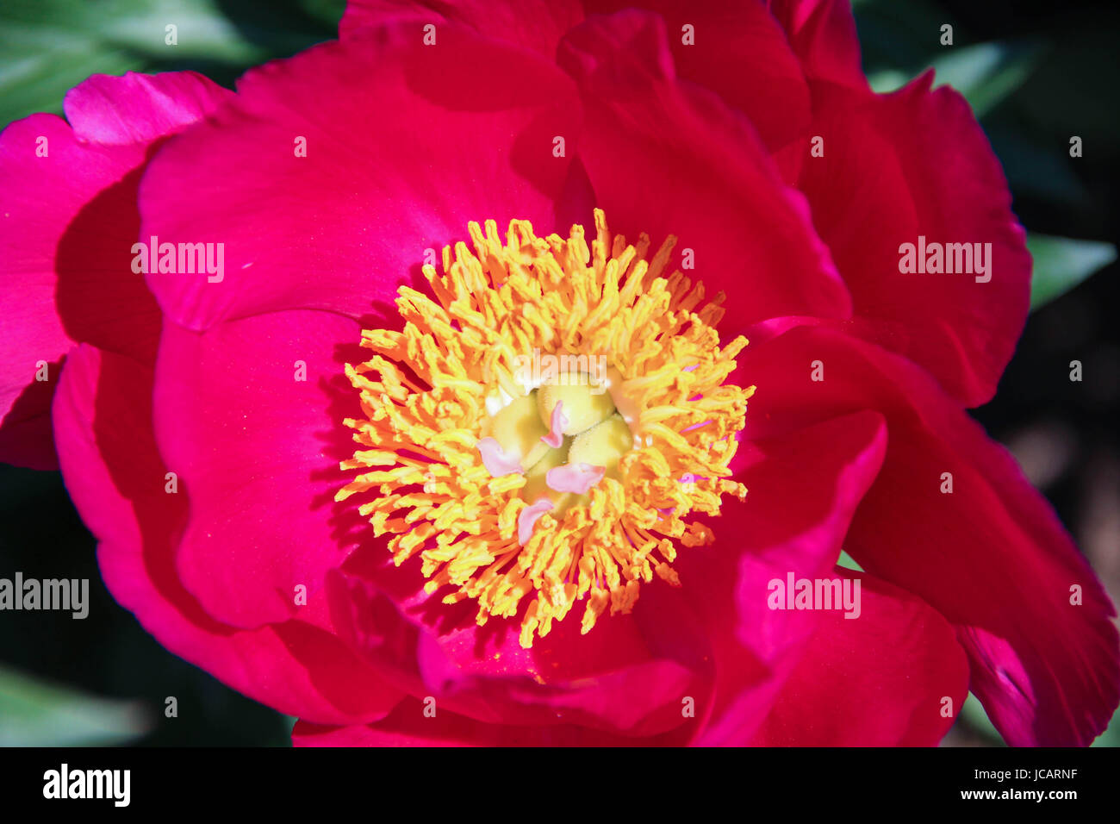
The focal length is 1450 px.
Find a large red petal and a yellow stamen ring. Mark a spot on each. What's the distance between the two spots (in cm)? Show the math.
Large red petal: pixel (359, 171), depth: about 16.8 cm
Yellow stamen ring: pixel (600, 428), depth: about 17.9 cm
Gap across the image: about 4.1 cm
Depth gap = 17.9 - 16.8 = 1.1 cm
Distance = sqrt(gap across the image^2 + depth gap^2) = sqrt(4.1^2 + 1.1^2) = 4.2 cm
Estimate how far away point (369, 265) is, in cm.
17.5
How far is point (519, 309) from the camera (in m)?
0.174
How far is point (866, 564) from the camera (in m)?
0.168
